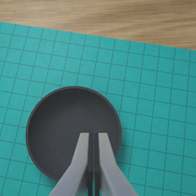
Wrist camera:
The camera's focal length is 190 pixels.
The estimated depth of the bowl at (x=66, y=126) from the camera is 25.7cm.
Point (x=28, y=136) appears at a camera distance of 23.1cm.
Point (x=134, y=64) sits 28.3cm from the camera.
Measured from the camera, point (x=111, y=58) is 28.4cm away.
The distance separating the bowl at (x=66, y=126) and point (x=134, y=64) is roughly 13.2cm.
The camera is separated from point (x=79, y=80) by 27.6cm.
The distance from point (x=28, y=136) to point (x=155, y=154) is 16.3cm.
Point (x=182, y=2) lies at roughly 30.8cm from the camera.
